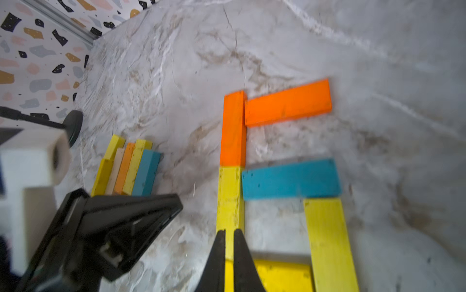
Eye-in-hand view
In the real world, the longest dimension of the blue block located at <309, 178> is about 8.8 centimetres.
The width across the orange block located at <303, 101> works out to 3.1 centimetres.
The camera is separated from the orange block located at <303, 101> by 16.5 centimetres.
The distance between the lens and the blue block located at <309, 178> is 14.7 centimetres.
